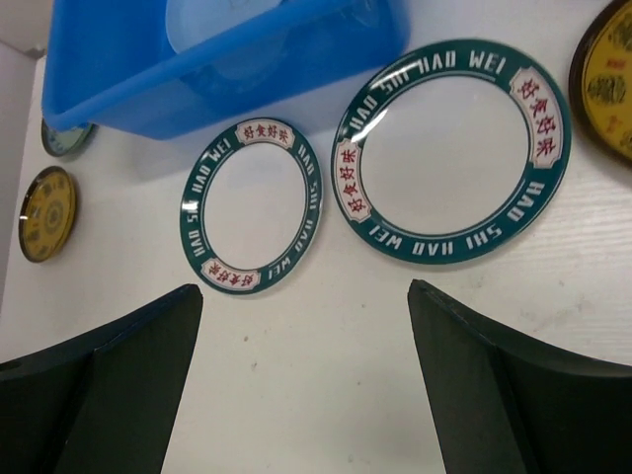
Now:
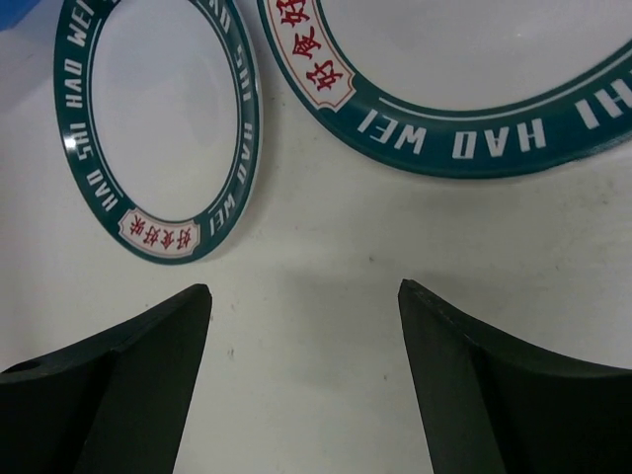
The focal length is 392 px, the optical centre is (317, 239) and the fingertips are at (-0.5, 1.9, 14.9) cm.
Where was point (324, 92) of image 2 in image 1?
[355, 213]
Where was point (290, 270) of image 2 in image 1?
[312, 308]
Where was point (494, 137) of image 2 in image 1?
[432, 247]
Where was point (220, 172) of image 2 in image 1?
[283, 244]
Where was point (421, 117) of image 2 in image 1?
[400, 233]
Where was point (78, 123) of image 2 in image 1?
[194, 201]
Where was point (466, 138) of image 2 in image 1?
[419, 245]
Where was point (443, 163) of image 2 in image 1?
[407, 255]
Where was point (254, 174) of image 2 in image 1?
[307, 247]
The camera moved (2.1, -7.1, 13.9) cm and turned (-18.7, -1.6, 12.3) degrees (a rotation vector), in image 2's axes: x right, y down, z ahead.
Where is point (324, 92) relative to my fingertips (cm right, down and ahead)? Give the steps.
In image 1: (355, 213)
Lens distortion: small, but the point shifts too little to triangulate reliably
Estimated depth: about 16.5 cm
Right of the camera = (x - centre x) * depth / focal length = (324 - 317) * 16.5 / 392 = 0.3 cm
Down from the camera = (y - centre y) * depth / focal length = (92 - 239) * 16.5 / 392 = -6.2 cm
Offset = (right, down, depth) - fingertips = (0.3, -6.2, 16.5) - (-0.5, 1.9, 14.9) = (0.8, -8.1, 1.6) cm
Would closing now pinch that exact spot? no
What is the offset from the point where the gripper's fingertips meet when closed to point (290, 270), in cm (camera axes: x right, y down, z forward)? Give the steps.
In image 1: (312, 308)
Lens distortion: small
Without the rotation = (312, 308) rotated by (18.7, 1.6, -12.3) degrees = (324, 178)
Parallax in y = 178 - 270 = -92 px
Pixels from centre = 178 - 239 = -61 px
Depth = (focal length * move down - pixels from centre * move ahead) / parallax = (392 * (-7.1) - (-61) * 13.9) / (-92) = (-2783.2 - (-847.9)) / (-92) = -1935.3 / (-92) = 21.0 cm
Right of the camera = (x - centre x) * depth / focal length = (290 - 317) * 21.0 / 392 = -1.4 cm
Down from the camera = (y - centre y) * depth / focal length = (270 - 239) * 21.0 / 392 = 1.7 cm
Offset = (right, down, depth) - fingertips = (-1.4, 1.7, 21.0) - (-0.5, 1.9, 14.9) = (-0.9, -0.2, 6.1) cm
Would closing now pinch that exact spot? no
